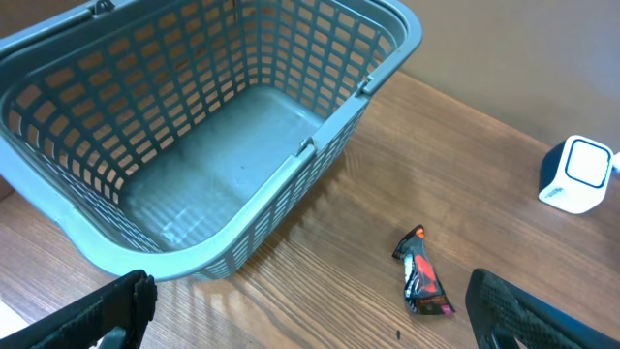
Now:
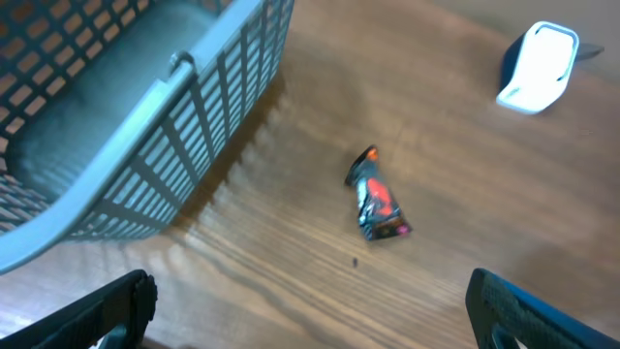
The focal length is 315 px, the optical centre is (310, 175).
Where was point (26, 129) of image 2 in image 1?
[137, 173]
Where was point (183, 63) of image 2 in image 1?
[309, 145]
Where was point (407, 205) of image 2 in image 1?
[450, 285]
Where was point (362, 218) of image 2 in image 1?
[408, 292]
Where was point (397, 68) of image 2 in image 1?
[444, 159]
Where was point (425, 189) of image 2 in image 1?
[468, 273]
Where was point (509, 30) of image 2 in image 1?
[545, 136]
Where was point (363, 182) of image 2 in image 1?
[410, 257]
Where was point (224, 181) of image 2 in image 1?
[285, 239]
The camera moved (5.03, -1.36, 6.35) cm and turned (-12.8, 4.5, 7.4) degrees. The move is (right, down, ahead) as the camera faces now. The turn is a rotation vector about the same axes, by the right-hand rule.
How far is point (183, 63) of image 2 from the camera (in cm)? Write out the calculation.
Same point in image 1: (309, 145)
Lens distortion: small
Corrected for the turn = (309, 145) rotated by (12.8, -4.5, -7.4) degrees = (275, 73)
Disparity in x = 275 - 183 = 92 px
Pixels from centre = 275 - 310 = -35 px
Depth = (focal length * move right - pixels from centre * move ahead) / disparity = (315 * 5.03 - (-35) * 6.35) / 92 = (1584.45 - (-222.25)) / 92 = 1806.7 / 92 = 19.6 cm
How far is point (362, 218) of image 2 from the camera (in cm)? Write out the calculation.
Same point in image 1: (408, 292)
Lens distortion: small
Corrected for the turn = (408, 292) rotated by (12.8, -4.5, -7.4) degrees = (386, 205)
Disparity in x = 386 - 362 = 24 px
Pixels from centre = 386 - 310 = 76 px
Depth = (focal length * move right - pixels from centre * move ahead) / disparity = (315 * 5.03 - 76 * 6.35) / 24 = (1584.45 - 482.6) / 24 = 1101.85 / 24 = 45.9 cm
